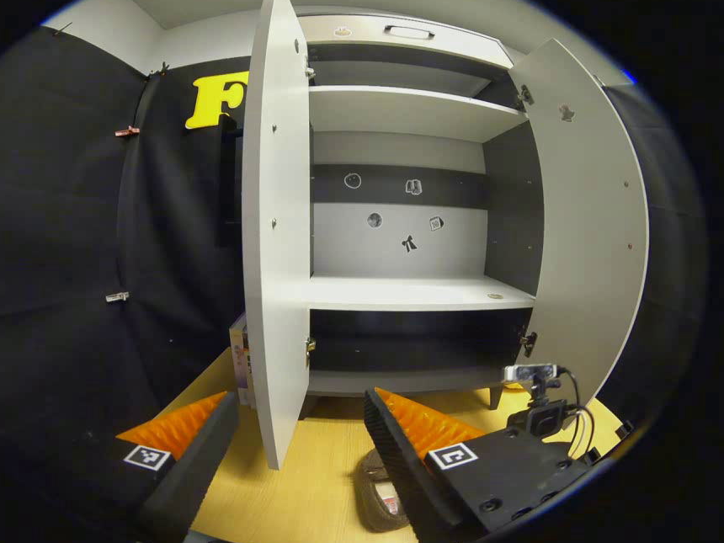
The surface at x=193, y=109 sits 728 millimeters from the camera.
Going straight from the surface at x=508, y=155 to the surface at x=364, y=101 covers 390 millimeters.
Along the camera's viewing axis, the surface at x=463, y=128 is 582 millimeters out.
The surface at x=369, y=460 is at a depth of 381 millimeters.
The estimated depth of the surface at x=508, y=155 from the camera is 564 millimeters.
